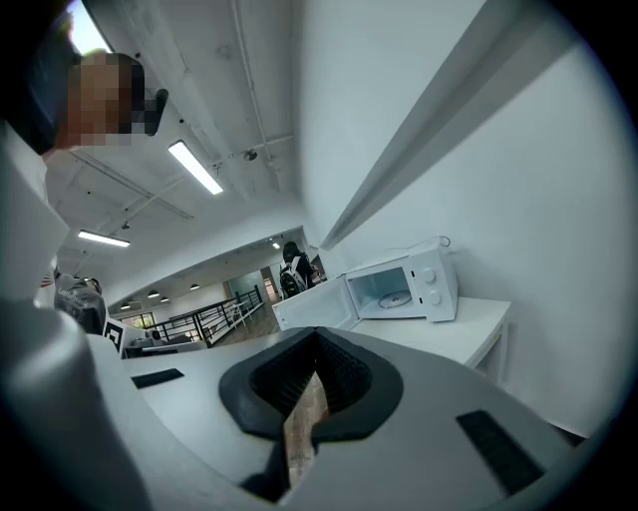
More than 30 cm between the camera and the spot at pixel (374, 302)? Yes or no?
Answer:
Yes
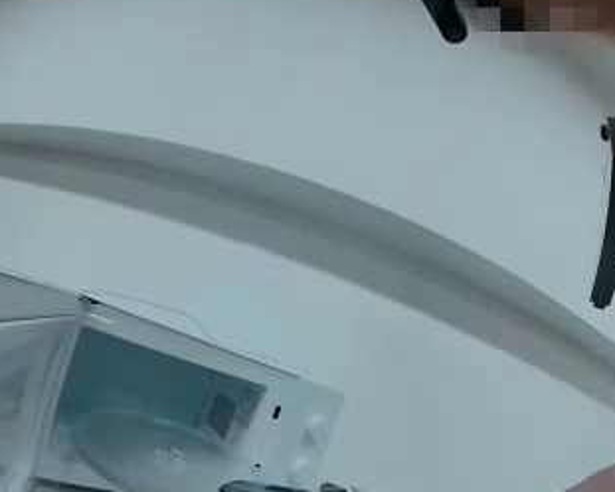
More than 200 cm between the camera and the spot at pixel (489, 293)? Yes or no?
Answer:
No
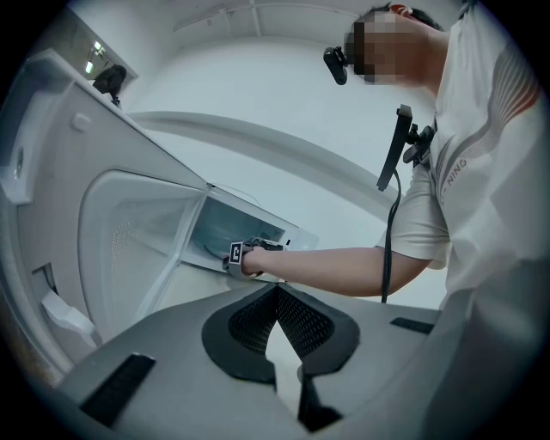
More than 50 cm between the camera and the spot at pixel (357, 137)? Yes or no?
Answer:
Yes
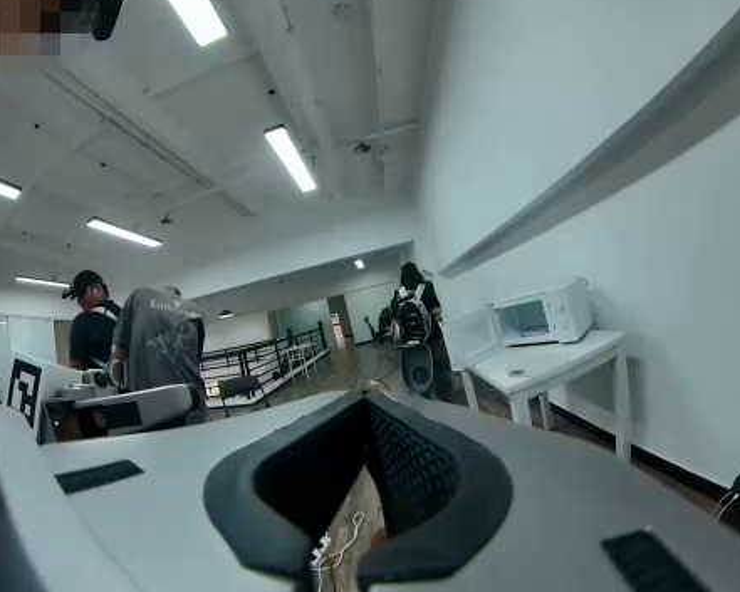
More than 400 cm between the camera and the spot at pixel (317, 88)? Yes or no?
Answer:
No
